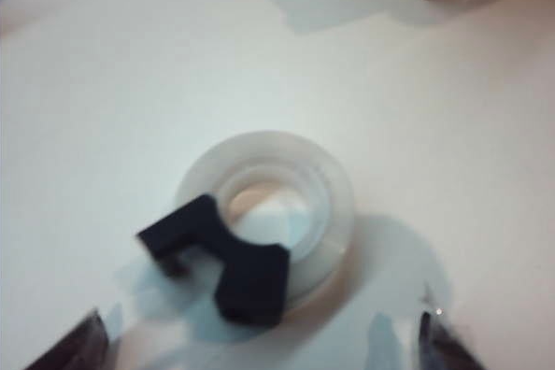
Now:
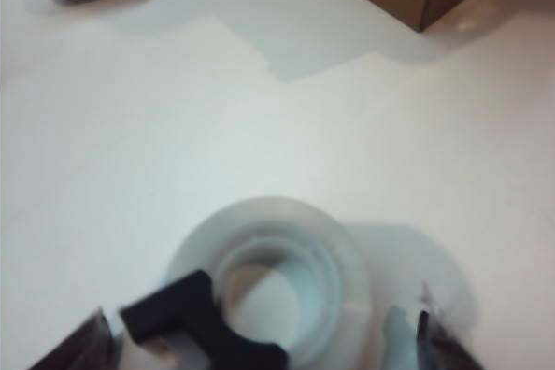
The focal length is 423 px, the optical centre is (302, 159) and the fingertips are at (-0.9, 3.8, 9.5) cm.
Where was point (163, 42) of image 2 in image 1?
out of view
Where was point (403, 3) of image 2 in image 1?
out of view
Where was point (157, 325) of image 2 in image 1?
[172, 242]
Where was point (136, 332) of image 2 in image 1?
[154, 248]
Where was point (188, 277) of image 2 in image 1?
[195, 199]
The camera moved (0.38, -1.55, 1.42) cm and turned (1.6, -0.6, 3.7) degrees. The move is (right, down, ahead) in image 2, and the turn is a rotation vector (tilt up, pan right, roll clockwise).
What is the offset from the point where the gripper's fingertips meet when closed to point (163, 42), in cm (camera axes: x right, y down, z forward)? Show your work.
Same point in image 1: out of view, so can't triangulate
Estimated depth ≈ 16.0 cm
Right of the camera = (x − centre x) × depth / focal length = (163 − 302) × 16.0 / 423 = -5.3 cm
Down from the camera = (y − centre y) × depth / focal length = (42 − 159) × 16.0 / 423 = -4.4 cm
From the fingertips = (right, down, depth) − fingertips = (-5.3, -4.4, 16.0) − (-0.9, 3.8, 9.5) = (-4.4, -8.2, 6.5) cm
Would the fingertips close on that exact spot? no
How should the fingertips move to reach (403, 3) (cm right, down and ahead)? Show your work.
Same point in image 1: out of view, so can't triangulate
Estimated depth ≈ 15.3 cm
Right of the camera = (x − centre x) × depth / focal length = (403 − 302) × 15.3 / 423 = 3.7 cm
Down from the camera = (y − centre y) × depth / focal length = (3 − 159) × 15.3 / 423 = -5.6 cm
From the fingertips = (right, down, depth) − fingertips = (3.7, -5.6, 15.3) − (-0.9, 3.8, 9.5) = (4.6, -9.4, 5.8) cm
Would the fingertips close on that exact spot? no
